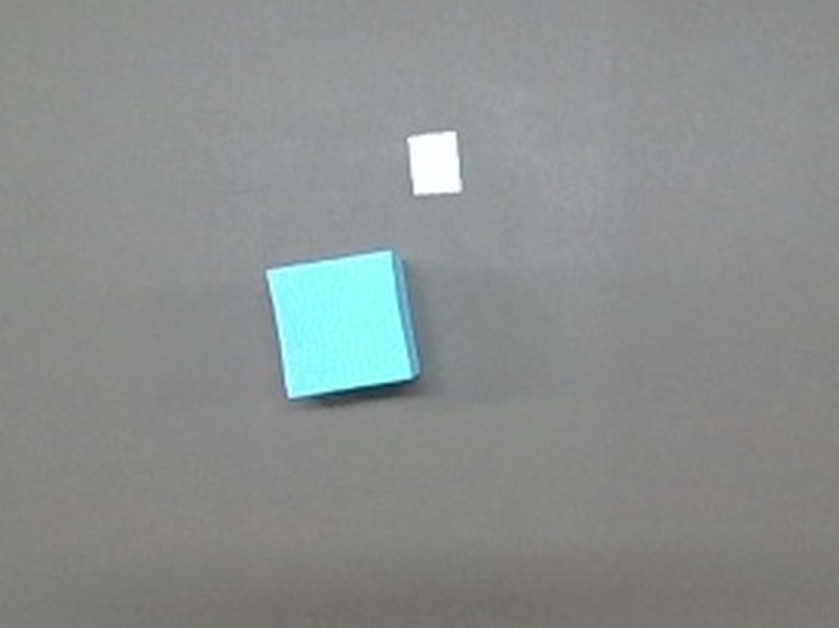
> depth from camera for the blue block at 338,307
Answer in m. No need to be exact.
It's roughly 0.55 metres from the lens.
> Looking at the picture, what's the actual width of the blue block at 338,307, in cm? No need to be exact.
About 6 centimetres.
